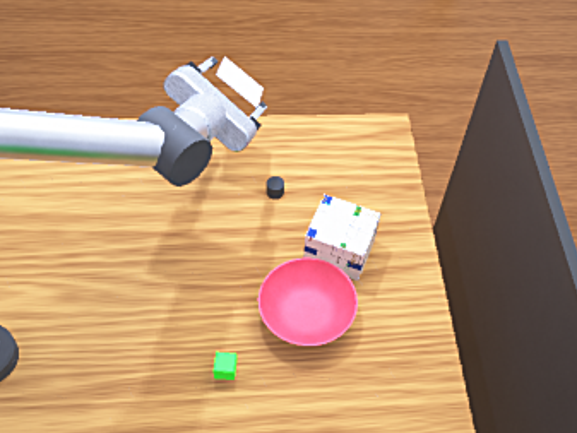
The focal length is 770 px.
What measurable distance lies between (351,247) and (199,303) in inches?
10.33

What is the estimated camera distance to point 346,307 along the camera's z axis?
1234 mm

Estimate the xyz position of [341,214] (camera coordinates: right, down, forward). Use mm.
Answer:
(88, -3, 1263)

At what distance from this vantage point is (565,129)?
2.515m

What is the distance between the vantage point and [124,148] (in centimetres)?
89.1

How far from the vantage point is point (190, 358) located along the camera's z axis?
3.930ft

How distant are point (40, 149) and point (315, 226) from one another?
517mm

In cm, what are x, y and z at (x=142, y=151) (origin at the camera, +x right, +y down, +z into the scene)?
(-16.8, -7.5, 90.5)

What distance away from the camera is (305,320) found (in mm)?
1236

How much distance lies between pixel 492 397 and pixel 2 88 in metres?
1.834

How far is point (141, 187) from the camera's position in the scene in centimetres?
138.2

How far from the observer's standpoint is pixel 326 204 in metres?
1.274

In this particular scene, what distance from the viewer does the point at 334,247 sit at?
1.232m

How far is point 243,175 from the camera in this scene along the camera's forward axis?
1405 mm

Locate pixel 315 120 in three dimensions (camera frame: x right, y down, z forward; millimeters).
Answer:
(54, -186, 1488)
